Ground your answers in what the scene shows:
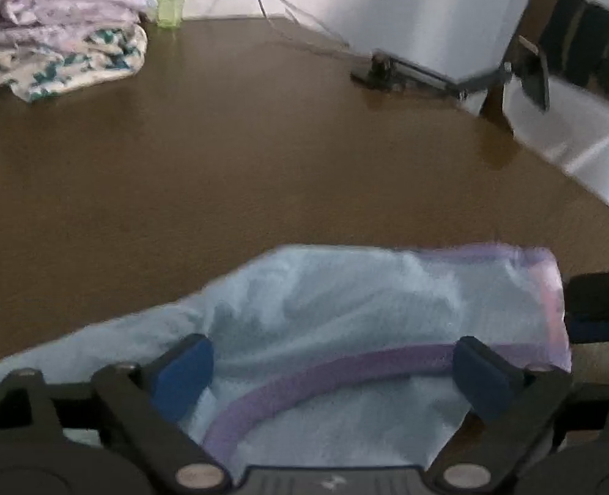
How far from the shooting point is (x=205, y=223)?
9.19 inches

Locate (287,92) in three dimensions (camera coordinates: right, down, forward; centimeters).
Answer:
(-1.7, -13.6, 38.9)

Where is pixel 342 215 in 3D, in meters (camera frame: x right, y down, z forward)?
(0.022, -0.018, 0.258)

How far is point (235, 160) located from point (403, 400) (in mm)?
186

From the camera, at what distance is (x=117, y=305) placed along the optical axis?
183 millimetres

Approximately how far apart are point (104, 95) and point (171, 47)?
14.3 centimetres

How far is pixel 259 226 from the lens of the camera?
23.8 cm

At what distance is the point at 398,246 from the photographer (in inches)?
9.61

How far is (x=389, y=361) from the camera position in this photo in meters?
0.17

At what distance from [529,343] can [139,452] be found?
0.514ft

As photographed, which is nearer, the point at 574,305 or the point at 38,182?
the point at 574,305

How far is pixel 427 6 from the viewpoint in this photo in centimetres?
86.5

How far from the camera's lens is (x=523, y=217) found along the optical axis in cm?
29.2

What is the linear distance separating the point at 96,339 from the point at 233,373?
0.175 ft

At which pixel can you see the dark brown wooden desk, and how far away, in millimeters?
(152, 185), 252 millimeters

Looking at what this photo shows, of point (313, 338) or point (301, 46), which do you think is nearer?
point (313, 338)

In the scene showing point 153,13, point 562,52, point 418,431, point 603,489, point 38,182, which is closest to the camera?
point 603,489

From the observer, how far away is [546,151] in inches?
25.05
